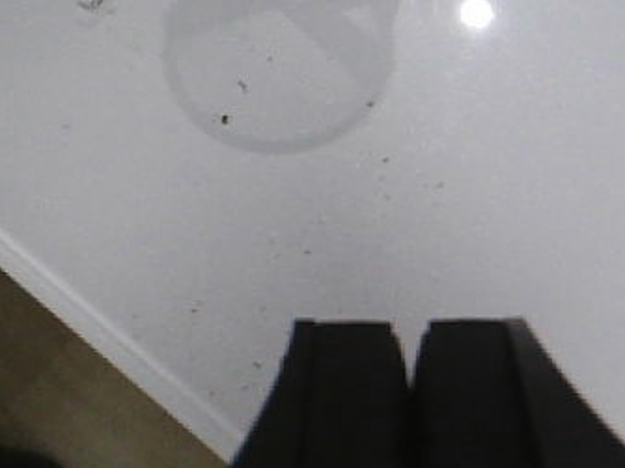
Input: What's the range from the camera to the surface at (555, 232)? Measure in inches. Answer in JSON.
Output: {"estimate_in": 13.7}
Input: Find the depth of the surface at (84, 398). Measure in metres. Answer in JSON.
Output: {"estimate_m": 1.080}
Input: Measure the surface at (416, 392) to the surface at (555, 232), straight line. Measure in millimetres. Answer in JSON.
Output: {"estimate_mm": 258}
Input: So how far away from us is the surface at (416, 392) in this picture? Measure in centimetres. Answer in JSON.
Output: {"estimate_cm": 10.4}
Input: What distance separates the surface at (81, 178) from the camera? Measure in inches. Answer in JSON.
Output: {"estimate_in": 14.1}
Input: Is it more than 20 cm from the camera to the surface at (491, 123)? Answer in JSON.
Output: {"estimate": true}
